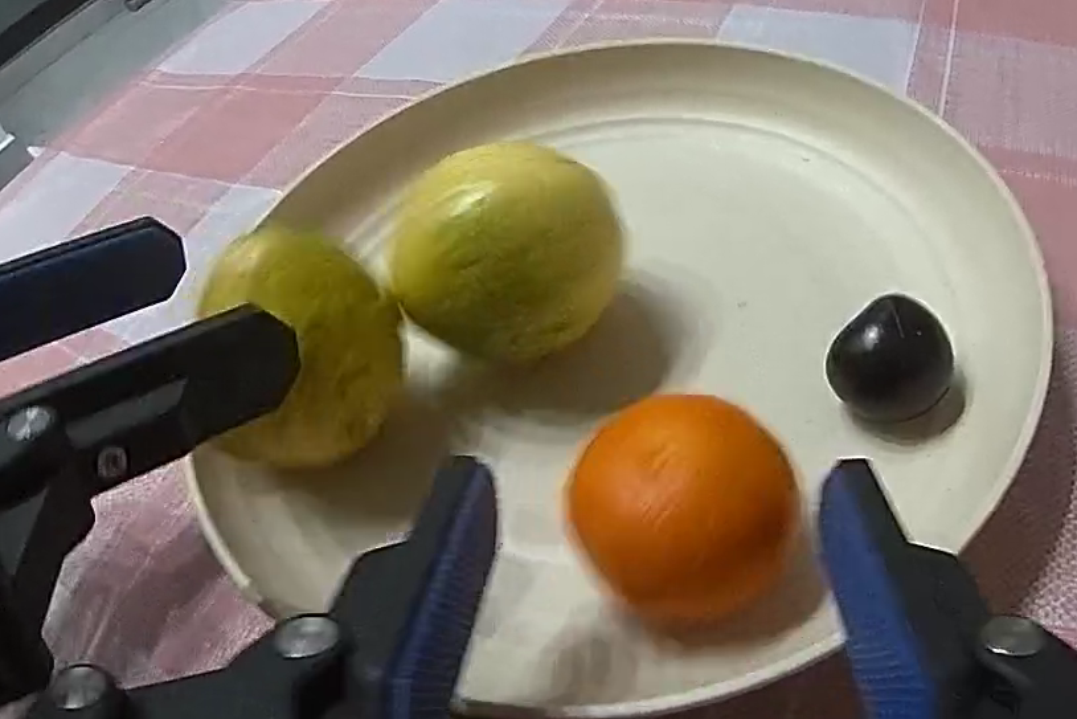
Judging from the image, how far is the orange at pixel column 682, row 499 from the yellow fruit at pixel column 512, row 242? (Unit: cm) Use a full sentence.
The orange at pixel column 682, row 499 and the yellow fruit at pixel column 512, row 242 sit about 6.3 centimetres from each other.
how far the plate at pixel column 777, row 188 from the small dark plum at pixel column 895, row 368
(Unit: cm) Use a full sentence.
The real-world distance between the plate at pixel column 777, row 188 and the small dark plum at pixel column 895, row 368 is approximately 7.8 centimetres.
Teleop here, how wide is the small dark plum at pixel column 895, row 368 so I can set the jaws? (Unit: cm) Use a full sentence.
Width-wise, the small dark plum at pixel column 895, row 368 comes in at 2.5 centimetres.
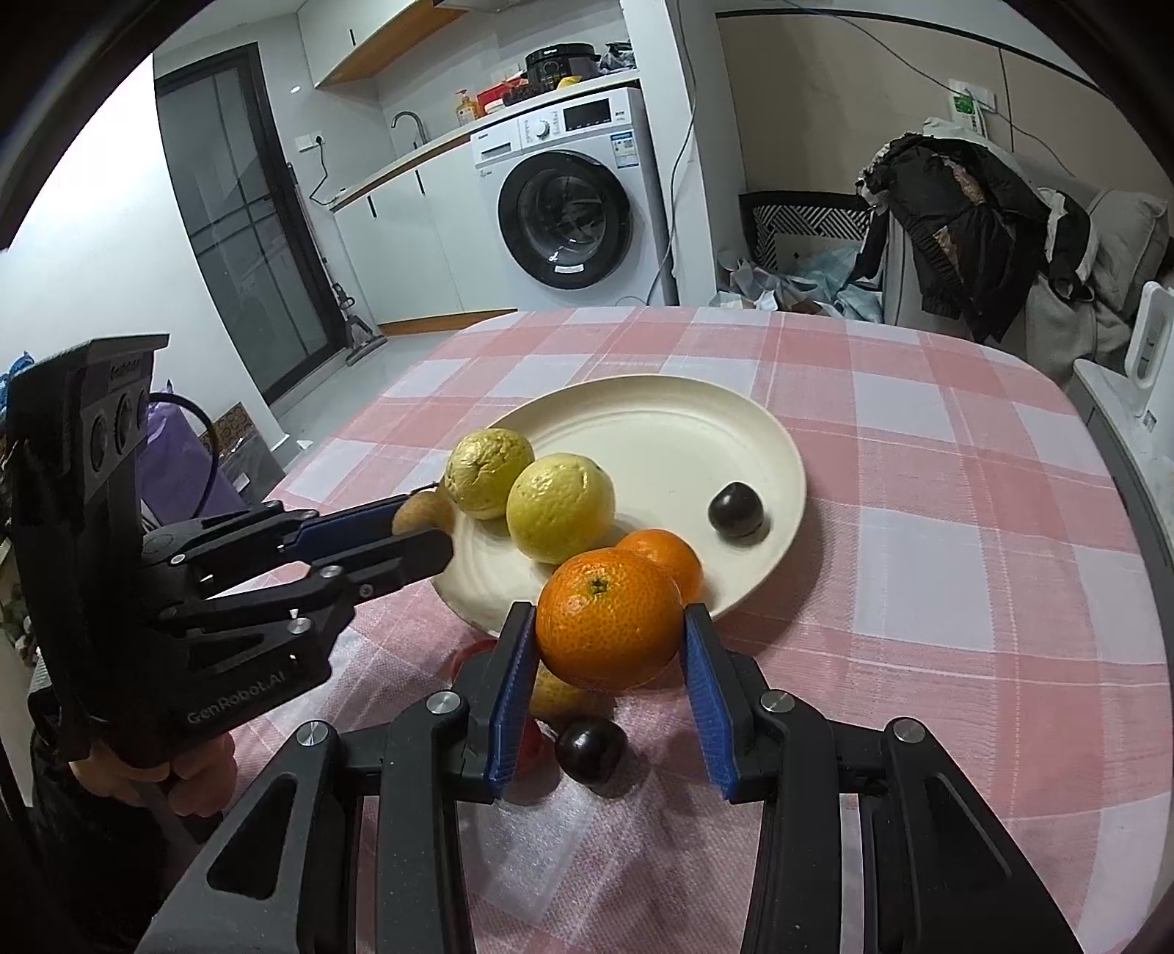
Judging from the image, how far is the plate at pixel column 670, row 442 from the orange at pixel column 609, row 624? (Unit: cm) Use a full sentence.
The plate at pixel column 670, row 442 and the orange at pixel column 609, row 624 sit about 18.0 centimetres from each other.
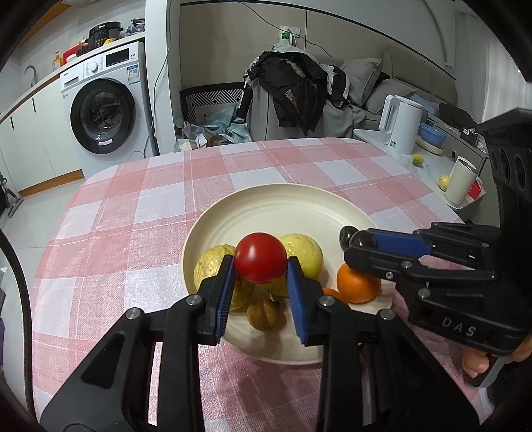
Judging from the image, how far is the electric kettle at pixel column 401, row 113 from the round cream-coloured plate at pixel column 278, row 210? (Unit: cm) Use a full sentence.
The electric kettle at pixel column 401, row 113 and the round cream-coloured plate at pixel column 278, row 210 sit about 73.6 centimetres from each other.
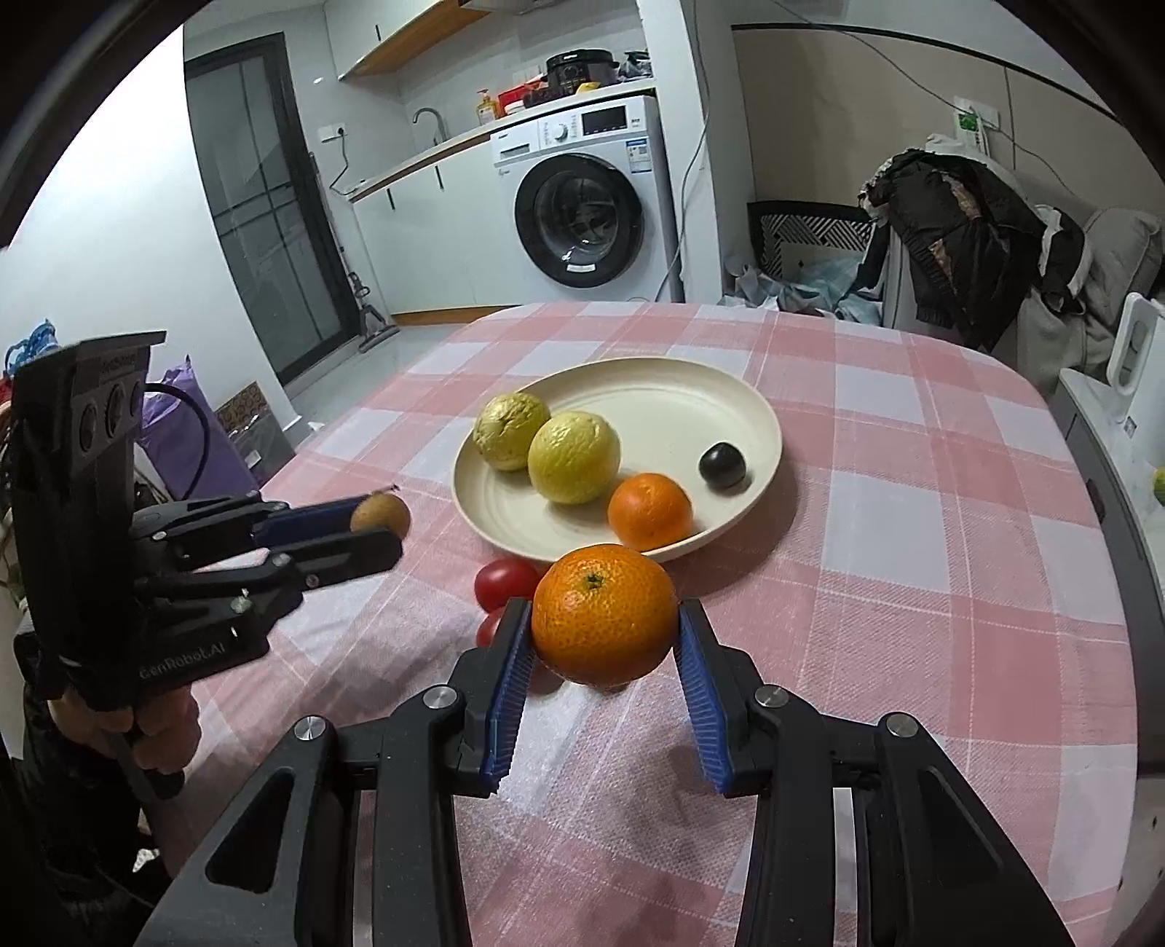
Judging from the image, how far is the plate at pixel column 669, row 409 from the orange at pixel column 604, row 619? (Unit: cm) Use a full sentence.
The plate at pixel column 669, row 409 and the orange at pixel column 604, row 619 sit about 22.6 centimetres from each other.
